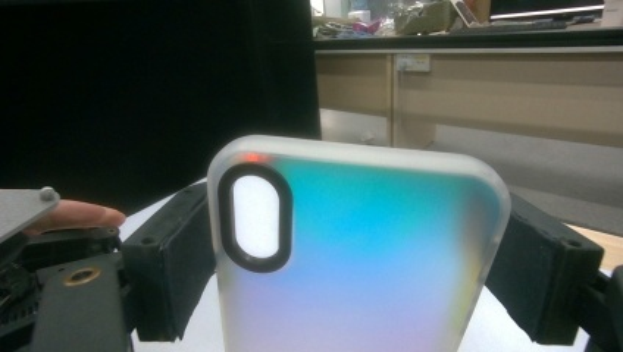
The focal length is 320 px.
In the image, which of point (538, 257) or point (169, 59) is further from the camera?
point (169, 59)

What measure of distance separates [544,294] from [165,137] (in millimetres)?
1259

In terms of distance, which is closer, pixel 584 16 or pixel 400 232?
pixel 400 232

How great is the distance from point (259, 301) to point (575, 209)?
1792 millimetres

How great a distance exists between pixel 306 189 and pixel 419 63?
5.407ft

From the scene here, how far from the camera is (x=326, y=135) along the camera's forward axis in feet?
8.306

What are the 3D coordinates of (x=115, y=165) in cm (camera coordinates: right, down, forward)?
(-62.5, -3.6, 101.1)

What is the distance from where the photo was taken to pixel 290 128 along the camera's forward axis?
5.331 ft

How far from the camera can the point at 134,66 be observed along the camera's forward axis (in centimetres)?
106.1

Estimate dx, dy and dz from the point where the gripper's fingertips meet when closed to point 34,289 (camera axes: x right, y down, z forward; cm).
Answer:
(-15.6, 5.4, 5.6)

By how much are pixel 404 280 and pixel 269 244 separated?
0.035 meters

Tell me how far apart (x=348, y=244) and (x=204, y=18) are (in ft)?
4.727

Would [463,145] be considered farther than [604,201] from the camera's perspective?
Yes

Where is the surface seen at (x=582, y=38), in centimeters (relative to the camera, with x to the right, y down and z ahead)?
(73.8, -37.5, 86.4)

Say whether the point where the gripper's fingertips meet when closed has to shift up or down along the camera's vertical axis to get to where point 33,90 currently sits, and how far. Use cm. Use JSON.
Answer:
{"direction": "up", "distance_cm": 22.8}

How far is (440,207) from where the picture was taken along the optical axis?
71mm

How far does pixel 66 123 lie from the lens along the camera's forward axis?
0.882 metres

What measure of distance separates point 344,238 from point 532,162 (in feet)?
7.082

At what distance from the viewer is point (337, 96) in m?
1.923

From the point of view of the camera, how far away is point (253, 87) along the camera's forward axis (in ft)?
5.068

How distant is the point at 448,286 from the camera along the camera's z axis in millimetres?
80

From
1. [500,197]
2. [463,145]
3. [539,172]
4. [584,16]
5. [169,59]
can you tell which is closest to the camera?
[500,197]

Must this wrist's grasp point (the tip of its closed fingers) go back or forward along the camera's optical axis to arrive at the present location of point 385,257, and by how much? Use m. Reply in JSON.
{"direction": "back", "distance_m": 0.034}

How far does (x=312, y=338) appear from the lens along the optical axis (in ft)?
0.299

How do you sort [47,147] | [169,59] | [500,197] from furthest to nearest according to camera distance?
1. [169,59]
2. [47,147]
3. [500,197]

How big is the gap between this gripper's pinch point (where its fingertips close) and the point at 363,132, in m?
2.426

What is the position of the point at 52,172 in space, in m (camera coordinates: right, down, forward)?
(-0.710, -0.010, 0.866)
